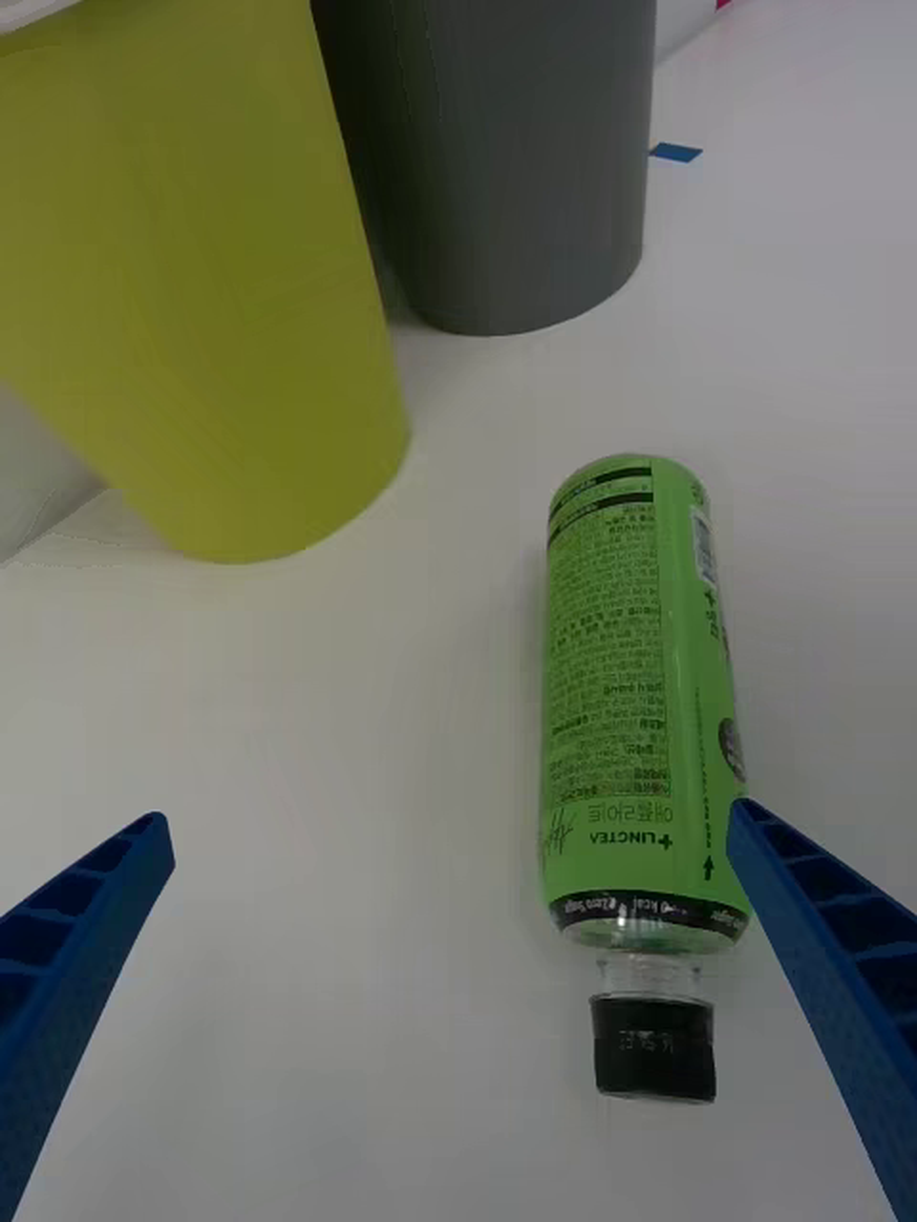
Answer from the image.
1. Can u tell how long the bottle at column 640, row 709 is
Report lengths in metres.
0.202 metres
2. What would you say the width of the bottle at column 640, row 709 is? Report lengths in metres.
0.059 metres
3. Give me the depth of the bottle at column 640, row 709. Report lengths in metres.
0.220 metres
